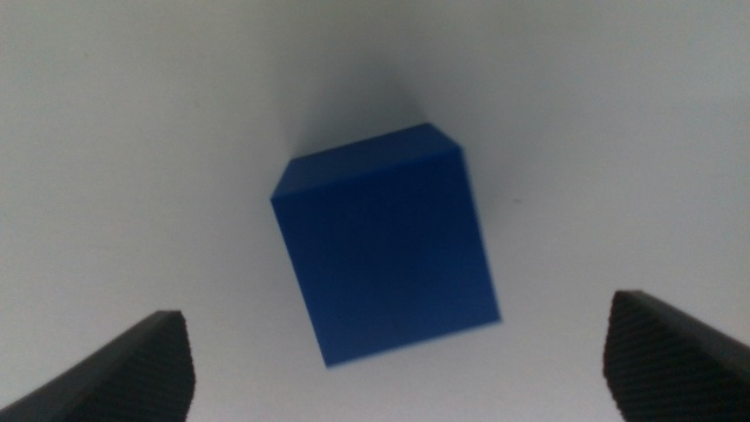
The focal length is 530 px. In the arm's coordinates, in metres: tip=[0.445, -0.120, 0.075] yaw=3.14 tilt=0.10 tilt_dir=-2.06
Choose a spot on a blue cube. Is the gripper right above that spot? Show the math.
Blue cube: pixel (387, 254)
Going straight down, the gripper lands at: (389, 294)
Error right in the picture ≈ 0.000 m
Error up in the picture ≈ 0.011 m
Picture right, in the arm's axes = (cos(yaw), sin(yaw)) = (cos(3.14), sin(3.14)) = (-1.000, 0.002)
Picture up, in the arm's axes = (-sin(yaw), cos(yaw)) = (-0.002, -1.000)
Move = error right × picture right + error up × picture up = 0.000 × (-1.000, 0.002) + 0.011 × (-0.002, -1.000) = (0.000, -0.011) m
Goal = tip + move = (0.445, -0.120) + (0.000, -0.011) = (0.445, -0.131) m
Length of the move = √(0.000² + (-0.011)²) = 0.011 m
Lined up (within 0.02 m)? 0.011 < 0.02, so yes
